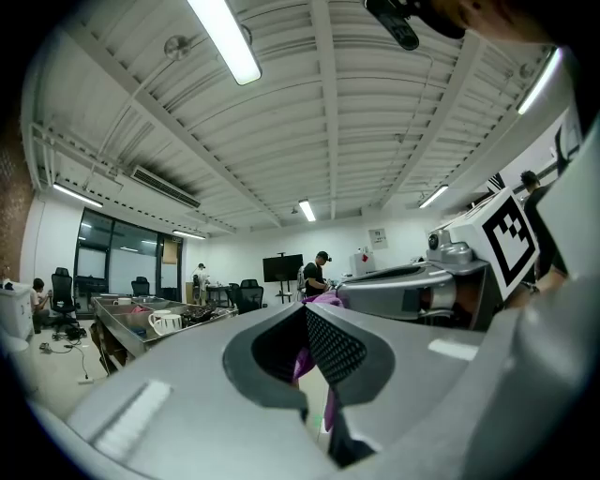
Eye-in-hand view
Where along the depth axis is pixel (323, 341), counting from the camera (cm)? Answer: ~7.8 cm
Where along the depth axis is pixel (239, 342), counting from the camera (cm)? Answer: ~5.5 cm
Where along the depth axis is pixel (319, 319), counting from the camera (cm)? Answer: ~8.5 cm
